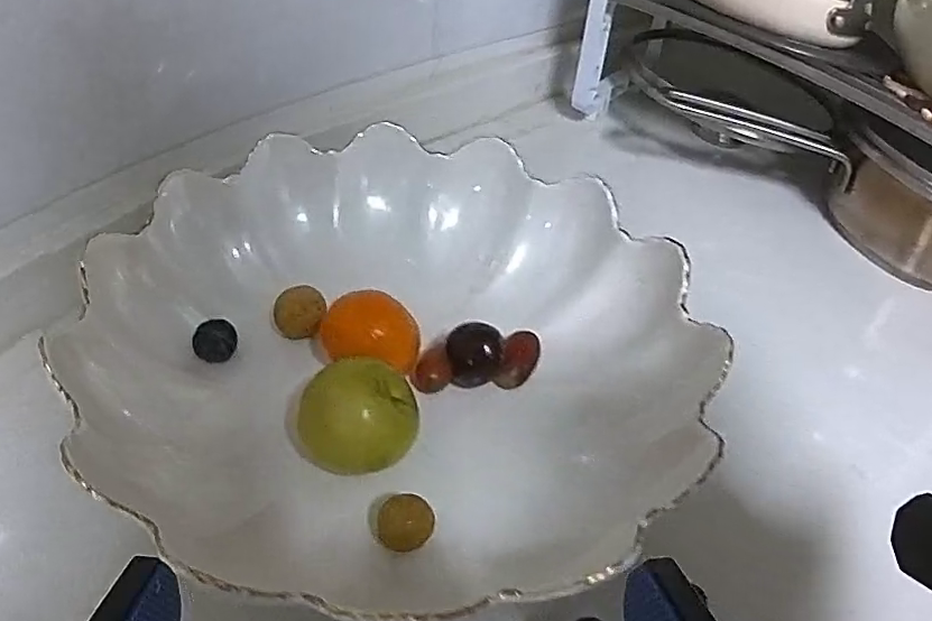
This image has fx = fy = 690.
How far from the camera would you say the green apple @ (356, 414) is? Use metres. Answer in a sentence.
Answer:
The camera is separated from the green apple @ (356, 414) by 0.265 metres.
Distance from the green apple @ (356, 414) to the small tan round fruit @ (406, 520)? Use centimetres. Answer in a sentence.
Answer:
The estimated distance from the green apple @ (356, 414) to the small tan round fruit @ (406, 520) is 4.5 centimetres.
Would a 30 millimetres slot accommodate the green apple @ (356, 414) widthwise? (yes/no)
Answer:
No
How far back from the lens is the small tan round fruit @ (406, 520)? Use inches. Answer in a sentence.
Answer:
The small tan round fruit @ (406, 520) appears at a camera distance of 10.1 inches.
